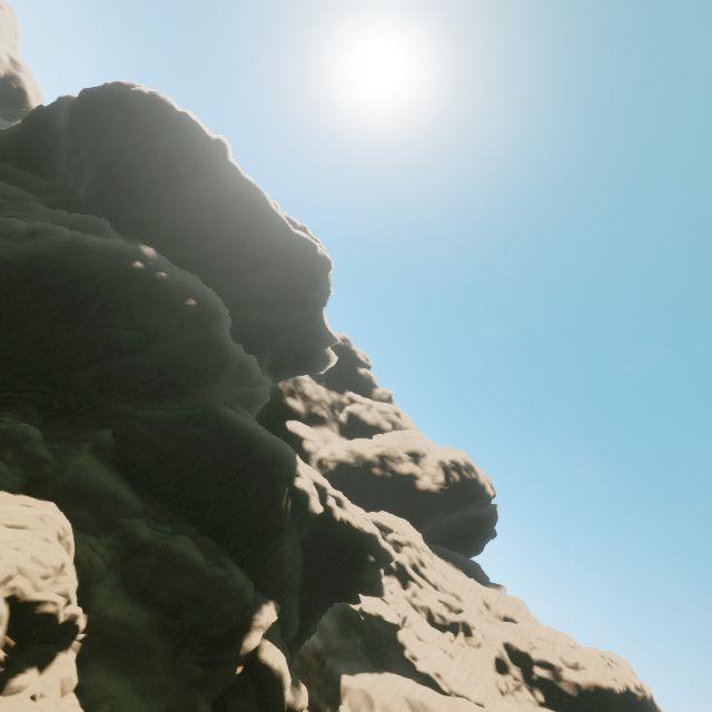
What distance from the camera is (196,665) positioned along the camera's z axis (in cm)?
1884

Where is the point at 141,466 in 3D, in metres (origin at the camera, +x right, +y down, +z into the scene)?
(-15.46, 7.99, 25.70)

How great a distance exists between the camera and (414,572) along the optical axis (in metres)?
58.3

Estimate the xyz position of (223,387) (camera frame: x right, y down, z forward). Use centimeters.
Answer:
(-1199, 286, 3209)

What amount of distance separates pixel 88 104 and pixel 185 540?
4859cm

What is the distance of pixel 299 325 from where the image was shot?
5909cm

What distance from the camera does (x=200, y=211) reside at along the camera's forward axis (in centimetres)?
4394

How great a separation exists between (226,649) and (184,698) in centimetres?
339

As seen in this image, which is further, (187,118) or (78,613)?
(187,118)

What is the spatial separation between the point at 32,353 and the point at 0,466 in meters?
10.5

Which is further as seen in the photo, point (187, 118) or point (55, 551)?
point (187, 118)

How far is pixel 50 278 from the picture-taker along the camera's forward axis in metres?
22.0

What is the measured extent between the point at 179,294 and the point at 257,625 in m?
23.3

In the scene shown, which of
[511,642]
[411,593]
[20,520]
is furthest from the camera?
[411,593]

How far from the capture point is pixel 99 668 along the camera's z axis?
1466 centimetres

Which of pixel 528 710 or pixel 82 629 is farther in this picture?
pixel 528 710

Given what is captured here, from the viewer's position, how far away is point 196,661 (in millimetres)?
19125

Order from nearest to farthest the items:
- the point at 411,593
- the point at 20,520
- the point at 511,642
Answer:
the point at 20,520 → the point at 511,642 → the point at 411,593

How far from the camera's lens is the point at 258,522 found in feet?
98.0

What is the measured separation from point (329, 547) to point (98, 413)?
81.6 feet

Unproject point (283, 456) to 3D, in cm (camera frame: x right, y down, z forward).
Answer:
(-700, 968, 3422)

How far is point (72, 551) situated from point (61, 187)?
43927mm

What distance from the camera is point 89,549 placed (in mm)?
16562
